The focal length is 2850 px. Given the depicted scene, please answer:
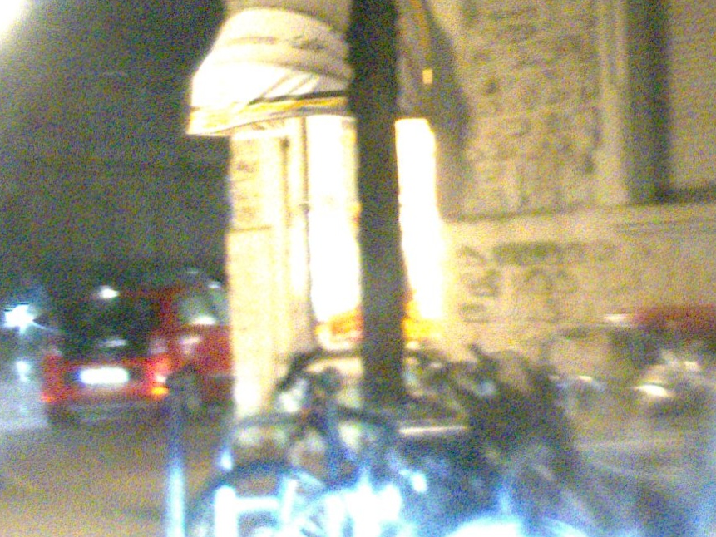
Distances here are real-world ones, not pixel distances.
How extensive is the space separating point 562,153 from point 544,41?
740 millimetres

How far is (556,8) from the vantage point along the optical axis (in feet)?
61.0

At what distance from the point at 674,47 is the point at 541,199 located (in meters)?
1.57

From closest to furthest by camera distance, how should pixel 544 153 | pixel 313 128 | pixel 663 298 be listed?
pixel 663 298, pixel 544 153, pixel 313 128

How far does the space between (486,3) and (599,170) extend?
5.47 feet

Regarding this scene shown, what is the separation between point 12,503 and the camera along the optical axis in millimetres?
19058

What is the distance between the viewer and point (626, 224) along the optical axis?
17859mm

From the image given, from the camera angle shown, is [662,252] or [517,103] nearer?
[662,252]

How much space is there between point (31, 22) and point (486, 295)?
1691 inches

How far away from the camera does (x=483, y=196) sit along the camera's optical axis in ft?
63.1

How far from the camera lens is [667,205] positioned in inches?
703

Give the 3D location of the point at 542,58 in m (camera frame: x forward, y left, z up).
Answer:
(18.73, -1.21, 1.37)

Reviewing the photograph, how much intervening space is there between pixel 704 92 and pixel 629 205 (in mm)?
857

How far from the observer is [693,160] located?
17758mm

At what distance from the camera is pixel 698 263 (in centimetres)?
1725

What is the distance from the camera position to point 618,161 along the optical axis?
18140 mm

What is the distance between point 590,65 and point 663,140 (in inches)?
29.6

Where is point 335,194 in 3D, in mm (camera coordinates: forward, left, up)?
(21116, 168, 548)

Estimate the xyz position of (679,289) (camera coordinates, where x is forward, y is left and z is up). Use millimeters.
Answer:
(17434, -1975, -130)

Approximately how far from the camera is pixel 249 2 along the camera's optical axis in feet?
70.3

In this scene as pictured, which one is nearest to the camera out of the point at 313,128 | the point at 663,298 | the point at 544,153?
the point at 663,298

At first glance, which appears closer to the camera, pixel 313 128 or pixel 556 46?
pixel 556 46

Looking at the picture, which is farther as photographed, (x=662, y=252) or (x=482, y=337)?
(x=482, y=337)
